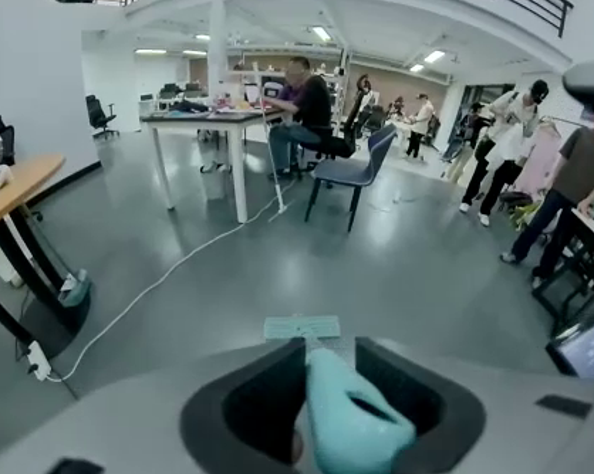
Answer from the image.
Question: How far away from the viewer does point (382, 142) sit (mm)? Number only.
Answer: 1108

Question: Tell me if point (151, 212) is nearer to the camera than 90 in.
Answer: Yes.

